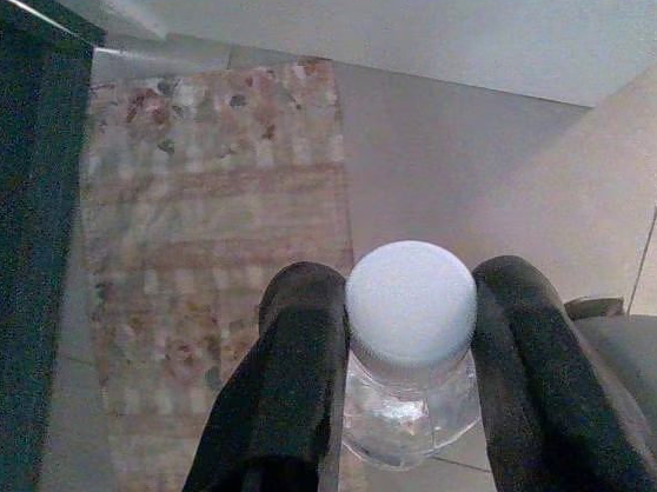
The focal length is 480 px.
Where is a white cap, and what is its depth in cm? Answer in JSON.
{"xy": [411, 306], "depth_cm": 9.0}
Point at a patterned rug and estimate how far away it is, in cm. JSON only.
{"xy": [208, 243], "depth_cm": 66.6}
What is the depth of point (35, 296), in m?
0.672
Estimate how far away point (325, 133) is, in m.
0.625
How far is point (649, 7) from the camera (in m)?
0.326
